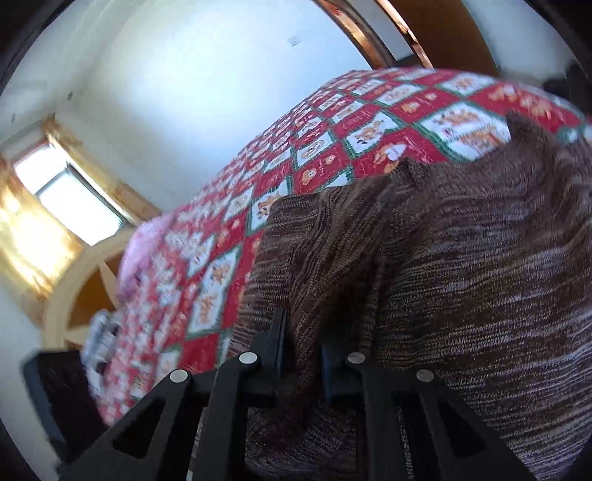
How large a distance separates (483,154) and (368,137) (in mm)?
178

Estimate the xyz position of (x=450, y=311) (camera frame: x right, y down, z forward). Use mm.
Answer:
(79, 29, 97)

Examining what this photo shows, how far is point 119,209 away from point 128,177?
1.468 ft

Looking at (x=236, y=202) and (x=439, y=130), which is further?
(x=236, y=202)

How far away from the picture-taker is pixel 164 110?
5.005 feet

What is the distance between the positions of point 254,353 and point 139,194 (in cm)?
251.1

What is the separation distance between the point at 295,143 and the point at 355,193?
39.2 cm

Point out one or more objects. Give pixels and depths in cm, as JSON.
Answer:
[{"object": "brown knit garment", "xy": [462, 278], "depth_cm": 9.8}]

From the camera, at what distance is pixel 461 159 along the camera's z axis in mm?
146

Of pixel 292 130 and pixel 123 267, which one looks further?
pixel 123 267

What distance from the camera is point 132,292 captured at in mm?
1161

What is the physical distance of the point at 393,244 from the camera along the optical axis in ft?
0.464

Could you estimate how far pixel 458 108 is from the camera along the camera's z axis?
0.181 m

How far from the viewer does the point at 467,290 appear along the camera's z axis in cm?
9.3

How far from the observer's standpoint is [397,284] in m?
0.128

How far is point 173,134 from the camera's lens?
1675 mm

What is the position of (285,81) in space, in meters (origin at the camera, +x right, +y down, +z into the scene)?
(-0.118, -1.532, 1.581)

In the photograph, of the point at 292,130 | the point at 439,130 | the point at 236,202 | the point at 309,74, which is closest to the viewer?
the point at 439,130
